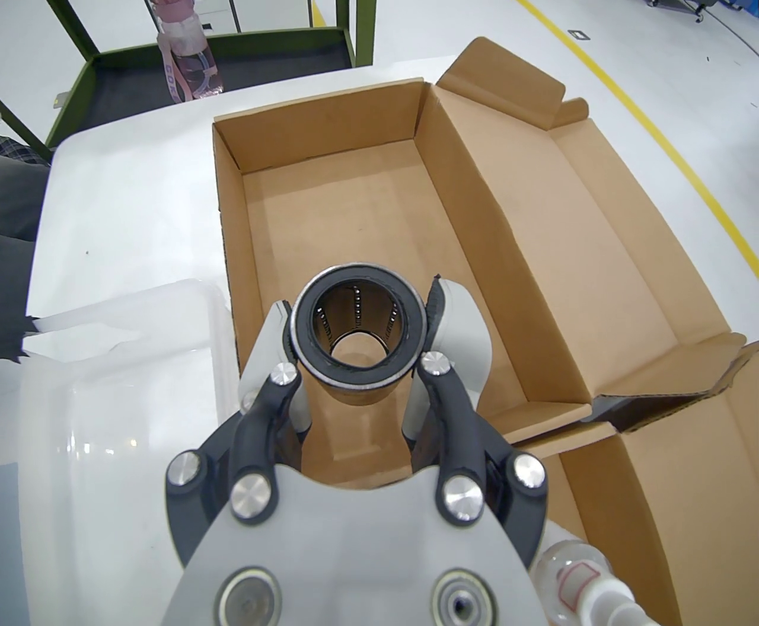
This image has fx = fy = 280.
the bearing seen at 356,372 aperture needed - 5.2 centimetres
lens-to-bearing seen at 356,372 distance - 10.2 centimetres
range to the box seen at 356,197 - 30.1 centimetres
